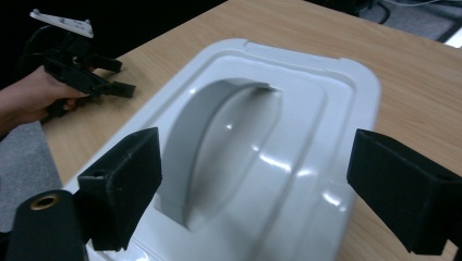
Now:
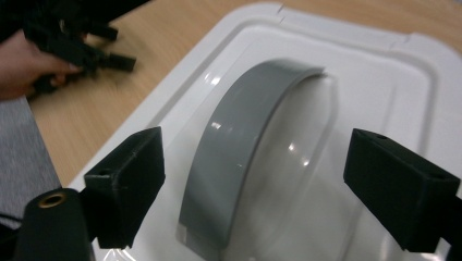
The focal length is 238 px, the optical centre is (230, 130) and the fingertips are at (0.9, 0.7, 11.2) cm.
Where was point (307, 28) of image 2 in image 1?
[266, 56]
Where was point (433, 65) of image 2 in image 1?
[354, 81]
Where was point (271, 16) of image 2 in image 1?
[239, 48]
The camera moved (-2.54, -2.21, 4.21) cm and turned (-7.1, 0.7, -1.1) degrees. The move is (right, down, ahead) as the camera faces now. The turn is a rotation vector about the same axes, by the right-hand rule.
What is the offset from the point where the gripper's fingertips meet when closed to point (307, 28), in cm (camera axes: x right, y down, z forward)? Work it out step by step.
Same point in image 1: (266, 56)
Lens distortion: small
Without the rotation = (266, 56) rotated by (7.1, -0.7, 1.1) degrees = (266, 23)
Disparity in x = 266 - 307 = -41 px
Pixels from centre = 266 - 230 = 36 px
Depth = (focal length * move right - pixels from centre * move ahead) / disparity = (238 * (-2.54) - 36 * 4.21) / (-41) = (-604.52 - 151.56) / (-41) = -756.08 / (-41) = 18.4 cm
Right of the camera = (x - centre x) * depth / focal length = (307 - 230) * 18.4 / 238 = 6.0 cm
Down from the camera = (y - centre y) * depth / focal length = (28 - 130) * 18.4 / 238 = -7.9 cm
From the fingertips = (right, down, depth) - fingertips = (6.0, -7.9, 18.4) - (0.9, 0.7, 11.2) = (5.1, -8.6, 7.2) cm
Between the fingers? no
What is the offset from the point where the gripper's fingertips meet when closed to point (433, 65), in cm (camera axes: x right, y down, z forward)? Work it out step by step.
Same point in image 1: (354, 81)
Lens distortion: small
Without the rotation = (354, 81) rotated by (7.1, -0.7, 1.1) degrees = (356, 52)
Disparity in x = 356 - 433 = -77 px
Pixels from centre = 356 - 230 = 126 px
Depth = (focal length * move right - pixels from centre * move ahead) / disparity = (238 * (-2.54) - 126 * 4.21) / (-77) = (-604.52 - 530.46) / (-77) = -1134.98 / (-77) = 14.7 cm
Right of the camera = (x - centre x) * depth / focal length = (433 - 230) * 14.7 / 238 = 12.5 cm
Down from the camera = (y - centre y) * depth / focal length = (65 - 130) * 14.7 / 238 = -4.0 cm
From the fingertips = (right, down, depth) - fingertips = (12.5, -4.0, 14.7) - (0.9, 0.7, 11.2) = (11.6, -4.7, 3.5) cm
Between the fingers? no
